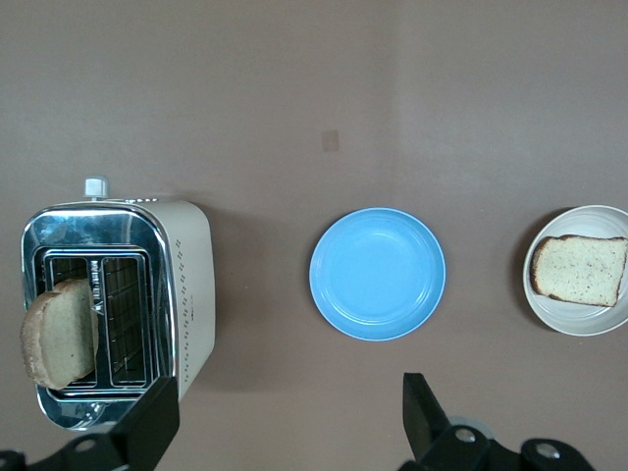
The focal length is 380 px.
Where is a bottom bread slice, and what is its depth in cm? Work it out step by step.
Pixel: (576, 269)
Opposite edges: (575, 302), (581, 235)
Size in the image = √((581 - 575)² + (302 - 235)²) = 67 px
Physical size ≈ 10.2 cm
Distance = focal length · physical size / size in the image = 380 · 10.2 / 67 = 57.9 cm
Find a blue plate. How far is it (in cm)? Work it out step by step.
Pixel: (378, 260)
Opposite edges: (309, 274), (444, 274)
Size in the image = 444 - 309 = 135 px
Physical size ≈ 19.9 cm
Distance = focal length · physical size / size in the image = 380 · 19.9 / 135 = 56.0 cm
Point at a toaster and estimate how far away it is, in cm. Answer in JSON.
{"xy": [142, 249], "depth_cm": 38.2}
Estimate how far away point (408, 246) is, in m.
0.562
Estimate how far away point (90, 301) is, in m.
0.386
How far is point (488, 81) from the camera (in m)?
0.542
